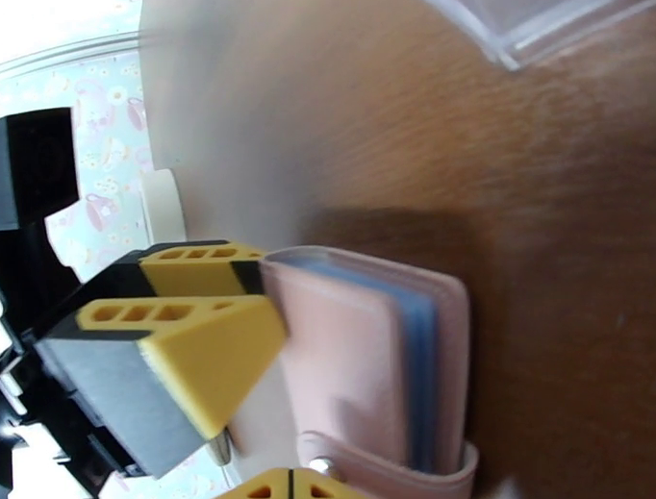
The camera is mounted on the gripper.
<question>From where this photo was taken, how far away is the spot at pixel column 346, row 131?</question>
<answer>I'd say 0.111 m.</answer>
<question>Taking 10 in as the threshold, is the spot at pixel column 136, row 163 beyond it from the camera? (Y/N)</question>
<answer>Y</answer>
